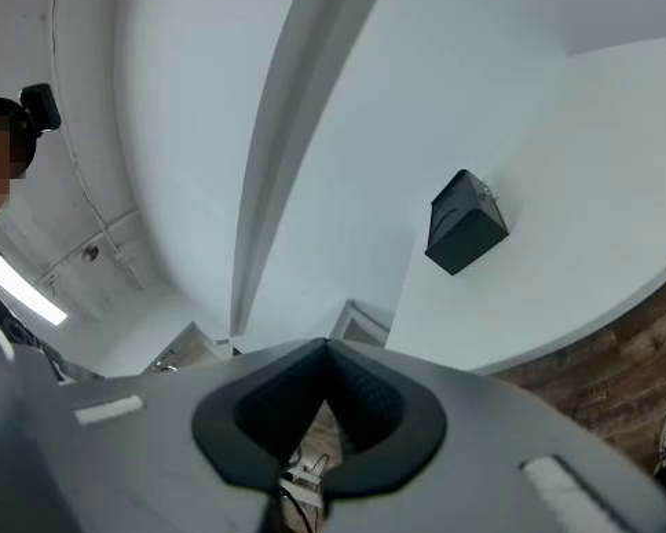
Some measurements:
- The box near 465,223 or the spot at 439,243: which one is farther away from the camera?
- The spot at 439,243, I'd say.
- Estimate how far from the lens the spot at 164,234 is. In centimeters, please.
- Its depth is about 162.9 centimeters.
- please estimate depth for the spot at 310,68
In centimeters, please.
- I'd estimate 50.0 centimeters.
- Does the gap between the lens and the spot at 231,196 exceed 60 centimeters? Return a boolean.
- true
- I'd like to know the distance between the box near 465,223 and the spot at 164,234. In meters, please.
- Looks like 2.266 meters.
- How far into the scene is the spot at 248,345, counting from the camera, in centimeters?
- Close to 271.9 centimeters.
